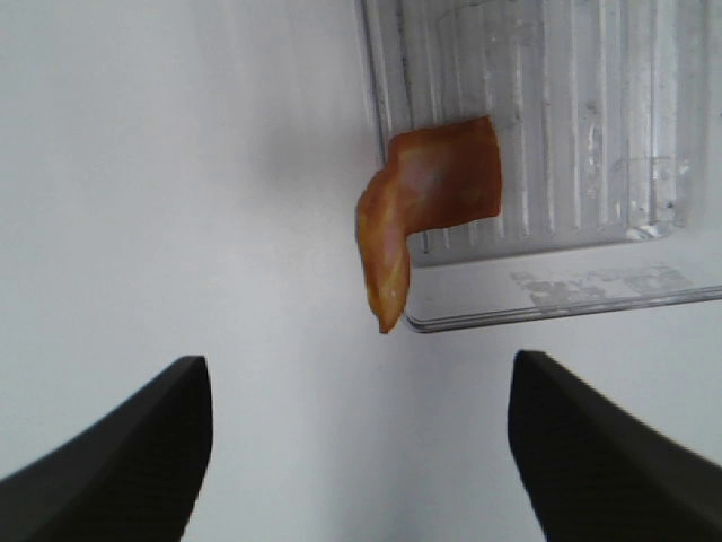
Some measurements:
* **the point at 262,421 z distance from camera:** 26.6 cm
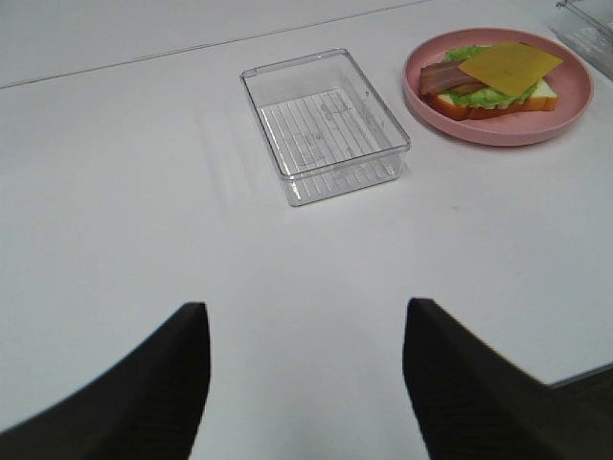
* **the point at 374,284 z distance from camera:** 41.1 cm
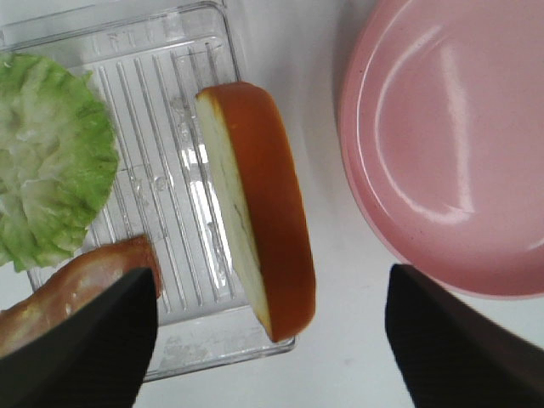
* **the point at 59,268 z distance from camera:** 27.1 cm
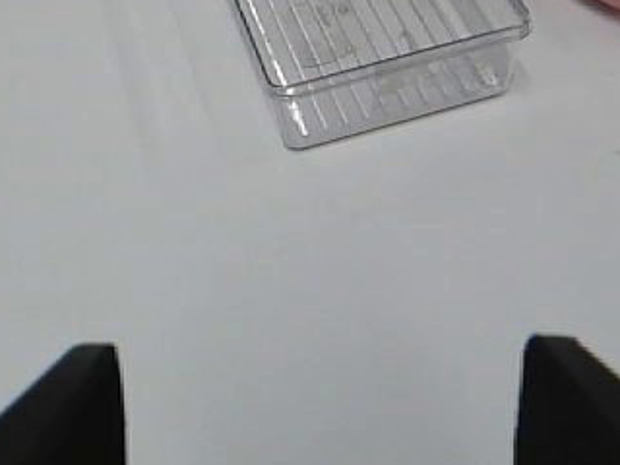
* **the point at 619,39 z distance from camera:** 51.0 cm
